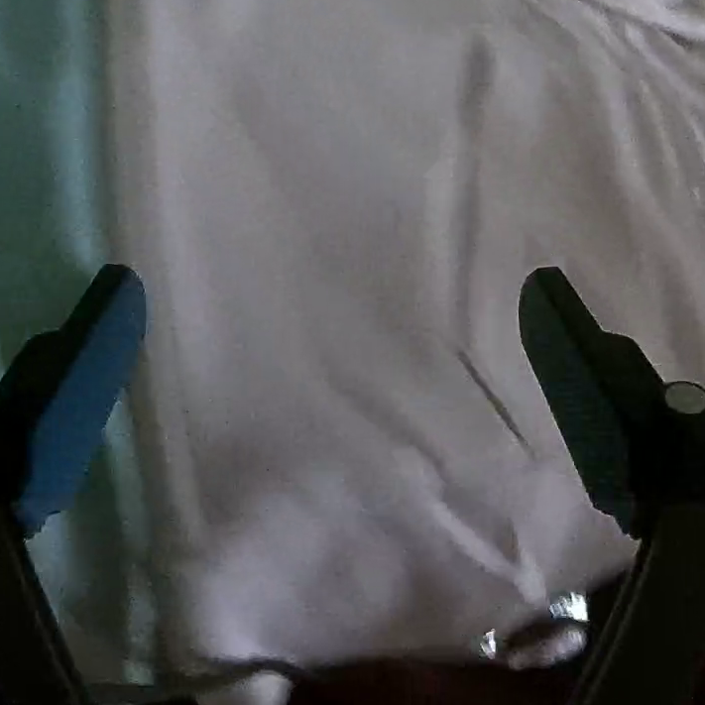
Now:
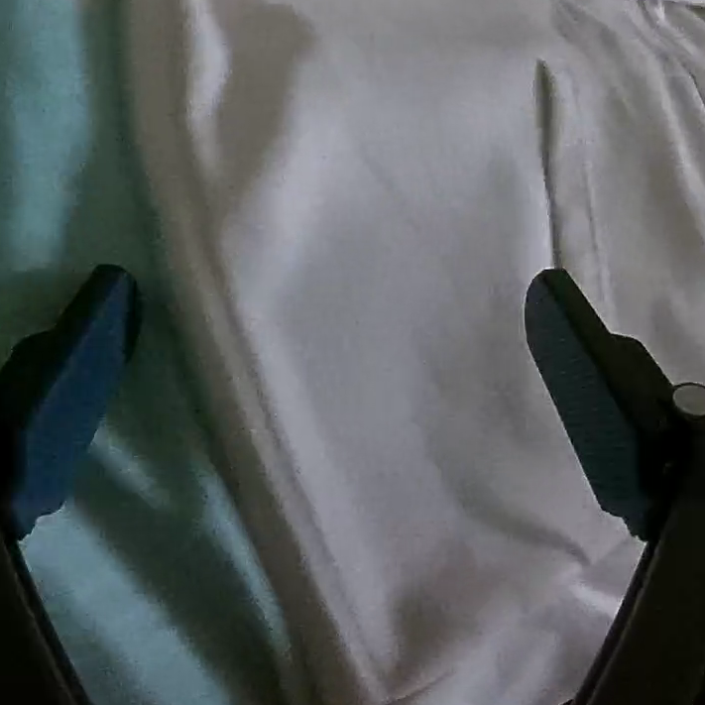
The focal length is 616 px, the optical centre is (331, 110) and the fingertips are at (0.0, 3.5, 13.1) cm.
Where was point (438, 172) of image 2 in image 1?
[374, 125]
